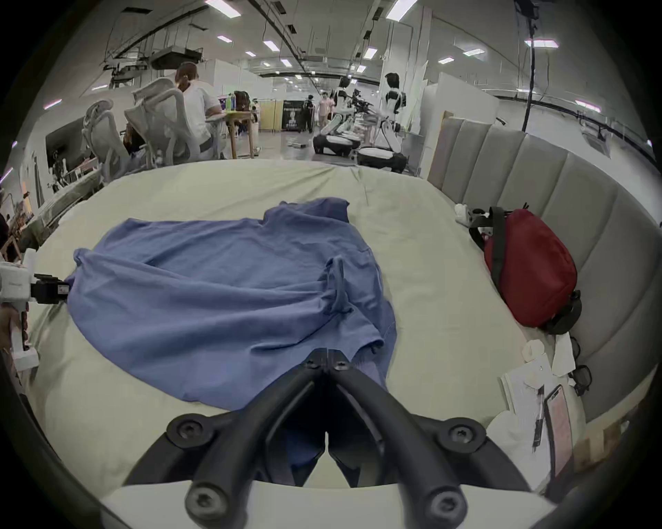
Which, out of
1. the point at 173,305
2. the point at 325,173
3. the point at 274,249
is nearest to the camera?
the point at 173,305

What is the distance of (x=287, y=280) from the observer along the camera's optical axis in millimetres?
254

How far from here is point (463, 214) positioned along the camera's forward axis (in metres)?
0.48

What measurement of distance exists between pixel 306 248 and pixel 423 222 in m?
0.32

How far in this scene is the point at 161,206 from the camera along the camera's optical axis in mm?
395

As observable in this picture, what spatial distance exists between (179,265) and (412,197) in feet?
2.13

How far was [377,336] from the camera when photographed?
0.20 meters

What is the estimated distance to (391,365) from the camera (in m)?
0.19

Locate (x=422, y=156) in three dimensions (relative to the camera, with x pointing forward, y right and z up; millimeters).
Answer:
(2374, 1332, 1567)

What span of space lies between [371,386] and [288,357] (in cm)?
12.4

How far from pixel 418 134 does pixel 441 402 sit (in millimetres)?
3485

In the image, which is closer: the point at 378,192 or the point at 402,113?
the point at 378,192

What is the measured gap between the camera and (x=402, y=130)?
2.35 metres

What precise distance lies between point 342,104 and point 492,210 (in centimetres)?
337.7

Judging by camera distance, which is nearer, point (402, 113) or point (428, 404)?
point (428, 404)

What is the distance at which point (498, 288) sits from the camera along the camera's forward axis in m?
0.30

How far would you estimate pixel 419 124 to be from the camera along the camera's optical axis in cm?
243.0

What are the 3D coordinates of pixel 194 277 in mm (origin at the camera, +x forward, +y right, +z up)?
(237, -194, -18)

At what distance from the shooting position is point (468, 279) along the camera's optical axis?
0.31 m

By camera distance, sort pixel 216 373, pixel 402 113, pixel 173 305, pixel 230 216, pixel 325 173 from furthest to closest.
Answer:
1. pixel 402 113
2. pixel 325 173
3. pixel 230 216
4. pixel 173 305
5. pixel 216 373

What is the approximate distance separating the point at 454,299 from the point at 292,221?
0.999 feet

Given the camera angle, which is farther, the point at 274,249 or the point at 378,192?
the point at 378,192

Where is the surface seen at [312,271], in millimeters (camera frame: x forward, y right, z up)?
(273, -26, -10)
